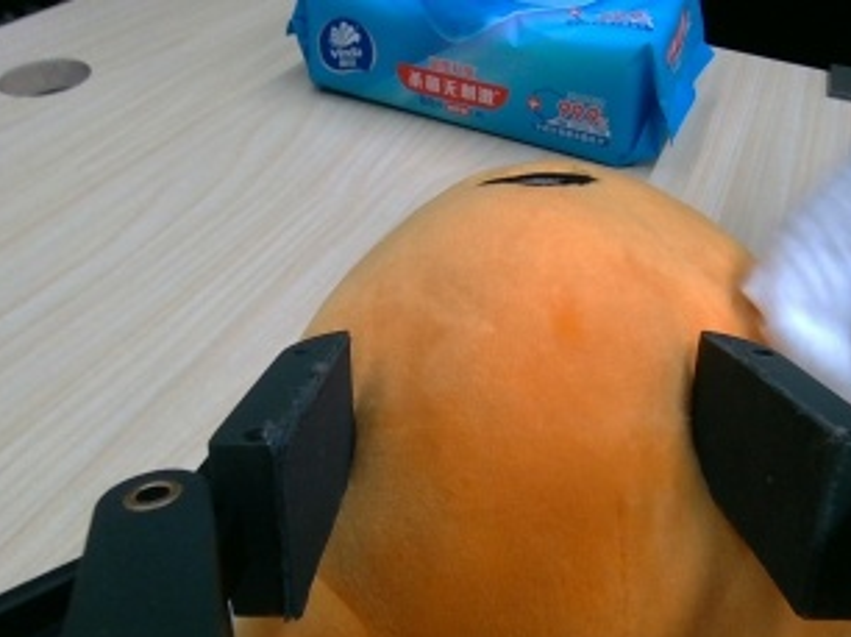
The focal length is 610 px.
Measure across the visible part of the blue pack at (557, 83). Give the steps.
Physical size: about 20.4 cm
Edge pixels: (318, 83), (693, 83)
Size in the image = 693 - 318 = 375 px
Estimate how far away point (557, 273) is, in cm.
9.8
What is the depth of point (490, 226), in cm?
10.5
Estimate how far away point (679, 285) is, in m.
0.101
